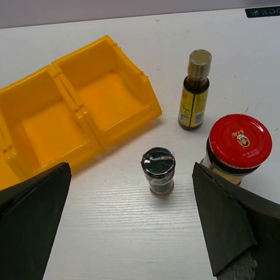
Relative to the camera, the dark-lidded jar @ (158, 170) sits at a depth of 0.273 meters.
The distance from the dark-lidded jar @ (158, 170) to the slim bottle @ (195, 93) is 0.127 meters.
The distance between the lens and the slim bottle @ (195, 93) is 0.325 meters.
